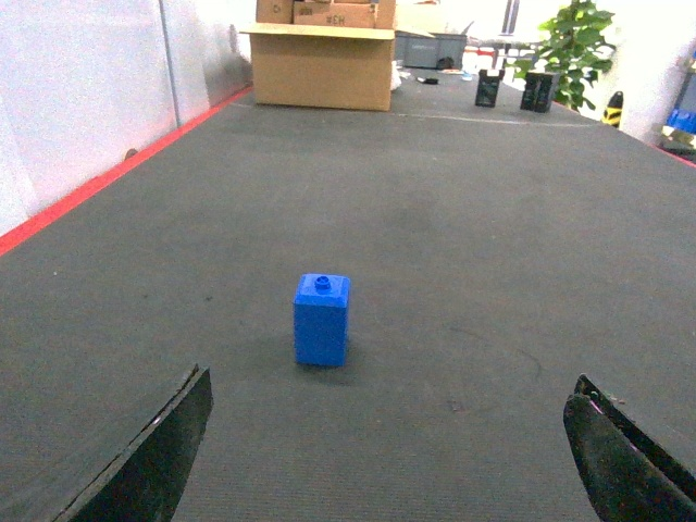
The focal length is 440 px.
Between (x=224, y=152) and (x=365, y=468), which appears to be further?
(x=224, y=152)

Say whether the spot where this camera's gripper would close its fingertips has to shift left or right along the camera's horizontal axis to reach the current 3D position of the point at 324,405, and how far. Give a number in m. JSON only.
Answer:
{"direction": "left", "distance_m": 0.035}

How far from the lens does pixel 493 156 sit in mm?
1043

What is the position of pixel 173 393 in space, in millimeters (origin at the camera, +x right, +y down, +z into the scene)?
(-41, 28, 99)

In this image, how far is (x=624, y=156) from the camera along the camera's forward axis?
3.622 ft

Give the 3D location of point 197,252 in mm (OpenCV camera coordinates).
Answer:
(-208, -23, 573)

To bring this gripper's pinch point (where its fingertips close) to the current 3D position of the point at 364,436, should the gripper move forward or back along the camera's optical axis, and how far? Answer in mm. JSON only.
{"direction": "forward", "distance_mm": 235}

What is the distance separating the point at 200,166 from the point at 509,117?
1.07 metres

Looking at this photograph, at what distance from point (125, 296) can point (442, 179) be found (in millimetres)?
620

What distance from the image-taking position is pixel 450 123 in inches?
52.97

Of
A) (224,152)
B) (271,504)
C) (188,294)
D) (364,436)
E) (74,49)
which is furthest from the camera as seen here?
(224,152)

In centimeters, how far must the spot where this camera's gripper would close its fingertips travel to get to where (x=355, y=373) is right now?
30.0

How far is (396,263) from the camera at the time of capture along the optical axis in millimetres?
570

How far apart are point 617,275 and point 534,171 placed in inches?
17.92

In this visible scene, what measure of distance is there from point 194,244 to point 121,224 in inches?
5.42

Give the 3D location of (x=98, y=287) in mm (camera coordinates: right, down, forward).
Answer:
(-293, 20, 495)

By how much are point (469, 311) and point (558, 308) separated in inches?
4.24

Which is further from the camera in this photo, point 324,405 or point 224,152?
point 224,152

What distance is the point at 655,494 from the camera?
73mm

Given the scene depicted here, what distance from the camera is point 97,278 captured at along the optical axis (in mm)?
511

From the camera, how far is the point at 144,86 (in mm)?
982

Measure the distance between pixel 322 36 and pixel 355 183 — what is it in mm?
702

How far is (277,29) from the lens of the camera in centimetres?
130.6

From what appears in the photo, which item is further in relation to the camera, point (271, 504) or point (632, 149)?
point (632, 149)

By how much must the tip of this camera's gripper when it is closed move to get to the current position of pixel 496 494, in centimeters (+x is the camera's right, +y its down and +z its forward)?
(8.8, 13.2, 19.9)

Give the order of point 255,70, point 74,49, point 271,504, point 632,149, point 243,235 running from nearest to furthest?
point 271,504
point 243,235
point 74,49
point 632,149
point 255,70

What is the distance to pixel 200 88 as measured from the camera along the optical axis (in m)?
1.30
